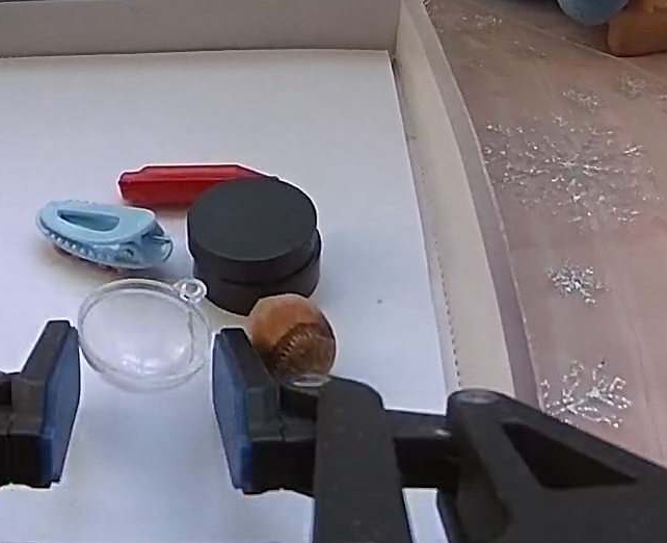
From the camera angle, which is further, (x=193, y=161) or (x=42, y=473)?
(x=193, y=161)

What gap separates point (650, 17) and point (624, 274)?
0.144m

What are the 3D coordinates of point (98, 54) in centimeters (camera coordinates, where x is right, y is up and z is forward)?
(-8.8, 8.2, 27.5)

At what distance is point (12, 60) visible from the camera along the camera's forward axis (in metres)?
0.269

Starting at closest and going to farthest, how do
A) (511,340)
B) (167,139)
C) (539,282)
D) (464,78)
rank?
(511,340) < (539,282) < (167,139) < (464,78)

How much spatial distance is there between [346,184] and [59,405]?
14.0 cm

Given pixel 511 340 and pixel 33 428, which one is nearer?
pixel 33 428

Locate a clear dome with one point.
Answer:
[143, 336]

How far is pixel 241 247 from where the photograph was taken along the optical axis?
18.6cm

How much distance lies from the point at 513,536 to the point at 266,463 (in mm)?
43

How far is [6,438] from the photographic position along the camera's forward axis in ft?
0.285

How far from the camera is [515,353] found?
0.157 meters

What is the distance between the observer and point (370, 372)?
0.184 m

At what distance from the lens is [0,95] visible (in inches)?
9.99

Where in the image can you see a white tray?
(439, 159)

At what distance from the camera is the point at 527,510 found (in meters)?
0.071

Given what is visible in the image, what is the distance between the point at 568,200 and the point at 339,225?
0.078m

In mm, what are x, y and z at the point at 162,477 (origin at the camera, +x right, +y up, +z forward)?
(-35, -45, 161)

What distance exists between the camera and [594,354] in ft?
0.648
